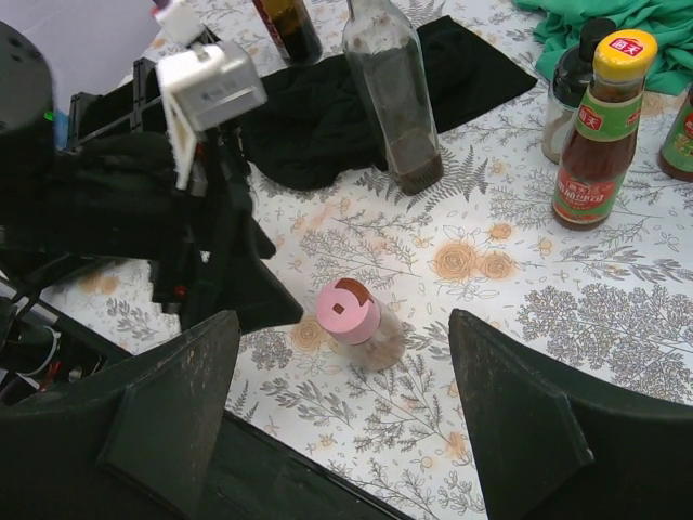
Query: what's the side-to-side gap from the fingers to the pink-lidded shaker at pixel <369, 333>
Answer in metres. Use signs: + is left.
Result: -0.019
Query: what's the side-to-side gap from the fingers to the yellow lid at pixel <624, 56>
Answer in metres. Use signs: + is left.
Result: -0.170
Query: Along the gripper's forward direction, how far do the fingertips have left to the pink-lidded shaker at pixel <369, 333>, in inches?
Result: 3.9
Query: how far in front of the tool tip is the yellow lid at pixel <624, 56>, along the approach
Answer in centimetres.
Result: 18.2
